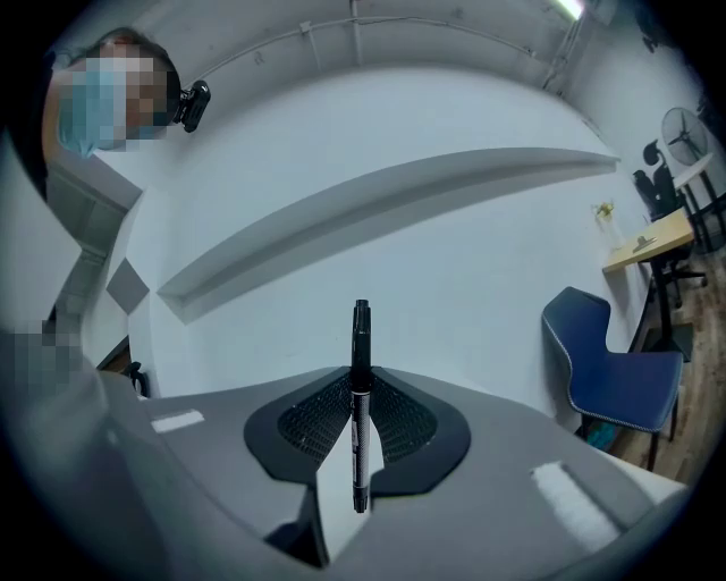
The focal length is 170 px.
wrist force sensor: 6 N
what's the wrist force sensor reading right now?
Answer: the wrist force sensor reads 6 N.
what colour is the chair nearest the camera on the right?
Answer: dark blue
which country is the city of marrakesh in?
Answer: morocco
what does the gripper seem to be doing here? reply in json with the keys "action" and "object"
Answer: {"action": "holding", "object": "marker pen"}
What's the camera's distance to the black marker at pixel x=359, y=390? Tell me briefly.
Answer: 98mm, roughly.
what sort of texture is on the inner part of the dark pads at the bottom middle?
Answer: a fine mesh or grid
